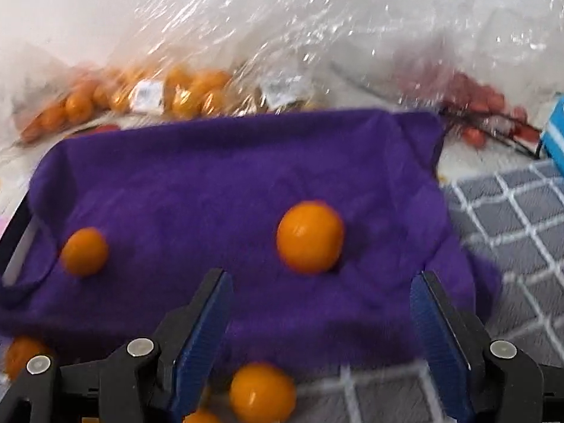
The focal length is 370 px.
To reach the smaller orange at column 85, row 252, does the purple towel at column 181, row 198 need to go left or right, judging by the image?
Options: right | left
left
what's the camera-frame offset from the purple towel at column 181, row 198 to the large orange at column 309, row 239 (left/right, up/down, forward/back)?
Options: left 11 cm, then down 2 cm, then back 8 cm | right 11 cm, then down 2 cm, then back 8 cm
right 11 cm, then down 2 cm, then back 8 cm
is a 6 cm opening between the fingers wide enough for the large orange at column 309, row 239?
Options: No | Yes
Yes
